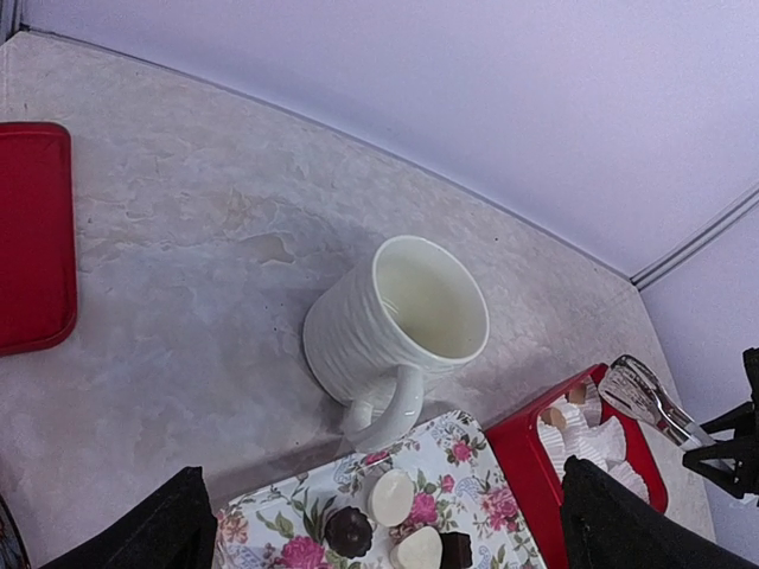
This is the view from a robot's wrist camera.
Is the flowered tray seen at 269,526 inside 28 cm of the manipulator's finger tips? yes
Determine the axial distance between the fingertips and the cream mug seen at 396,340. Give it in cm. 12.2 cm
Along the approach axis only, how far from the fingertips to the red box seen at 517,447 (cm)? 13.9 cm
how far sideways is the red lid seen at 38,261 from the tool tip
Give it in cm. left: 20.9 cm
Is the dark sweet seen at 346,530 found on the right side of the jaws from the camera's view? no
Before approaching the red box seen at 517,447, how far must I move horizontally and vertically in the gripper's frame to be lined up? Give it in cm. right: 10.1 cm; down: 14.5 cm
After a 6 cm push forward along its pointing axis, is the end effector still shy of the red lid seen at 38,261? yes
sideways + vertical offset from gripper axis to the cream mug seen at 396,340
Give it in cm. right: 0.8 cm; down: 3.6 cm
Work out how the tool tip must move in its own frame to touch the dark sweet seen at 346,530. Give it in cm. left: 1.9 cm; down: 12.3 cm; forward: 6.1 cm
